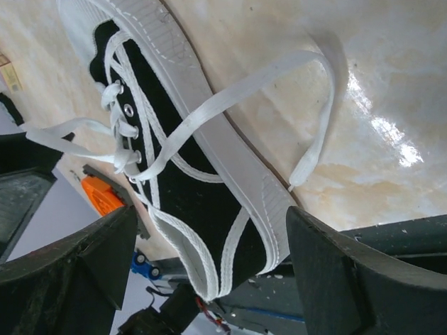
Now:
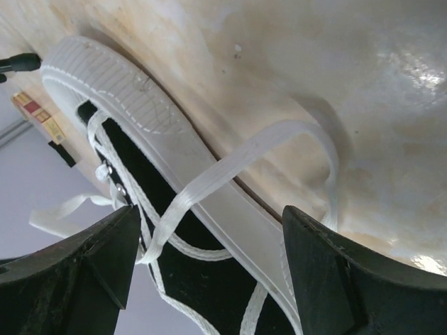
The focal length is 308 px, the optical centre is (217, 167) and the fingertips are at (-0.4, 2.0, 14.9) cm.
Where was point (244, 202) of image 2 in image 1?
[235, 138]
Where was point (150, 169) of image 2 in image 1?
[162, 93]
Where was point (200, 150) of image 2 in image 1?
[204, 86]
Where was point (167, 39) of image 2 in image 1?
out of view
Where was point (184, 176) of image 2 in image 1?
[190, 104]
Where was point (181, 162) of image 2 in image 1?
[188, 92]
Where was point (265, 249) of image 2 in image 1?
[249, 181]
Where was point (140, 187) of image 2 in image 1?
[151, 106]
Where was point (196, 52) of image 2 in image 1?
out of view
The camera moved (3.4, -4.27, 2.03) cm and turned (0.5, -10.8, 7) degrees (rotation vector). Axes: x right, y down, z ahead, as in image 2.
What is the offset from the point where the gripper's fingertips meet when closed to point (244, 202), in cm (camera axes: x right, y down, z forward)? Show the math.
Same point in image 1: (235, 138)
Lens distortion: small
With the camera's turn undone = (235, 138) rotated by (-0.5, 10.8, -7) degrees = (291, 134)
Parallax in y = 134 - 202 = -68 px
Pixels from centre = 134 - 167 = -33 px
Depth = (focal length * move down - pixels from centre * move ahead) / parallax = (308 * (-4.27) - (-33) * 2.03) / (-68) = (-1315.16 - (-66.99)) / (-68) = -1248.17 / (-68) = 18.4 cm
Right of the camera = (x - centre x) * depth / focal length = (244 - 217) * 18.4 / 308 = 1.6 cm
Down from the camera = (y - centre y) * depth / focal length = (202 - 167) * 18.4 / 308 = 2.1 cm
From the fingertips = (right, down, depth) - fingertips = (1.6, 2.1, 18.4) - (-0.4, 2.0, 14.9) = (2.0, 0.1, 3.5) cm
Between the fingers? no
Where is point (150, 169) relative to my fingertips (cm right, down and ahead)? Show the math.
Same point in image 1: (162, 93)
Lens distortion: small
With the camera's turn undone = (162, 93) rotated by (-0.5, 10.8, -7) degrees = (212, 101)
Parallax in y = 101 - 169 = -68 px
Pixels from centre = 101 - 167 = -66 px
Depth = (focal length * move down - pixels from centre * move ahead) / parallax = (308 * (-4.27) - (-66) * 2.03) / (-68) = (-1315.16 - (-133.98)) / (-68) = -1181.18 / (-68) = 17.4 cm
Right of the camera = (x - centre x) * depth / focal length = (150 - 217) * 17.4 / 308 = -3.8 cm
Down from the camera = (y - centre y) * depth / focal length = (169 - 167) * 17.4 / 308 = 0.1 cm
From the fingertips = (right, down, depth) - fingertips = (-3.8, 0.1, 17.4) - (-0.4, 2.0, 14.9) = (-3.4, -1.9, 2.5) cm
Between the fingers? no
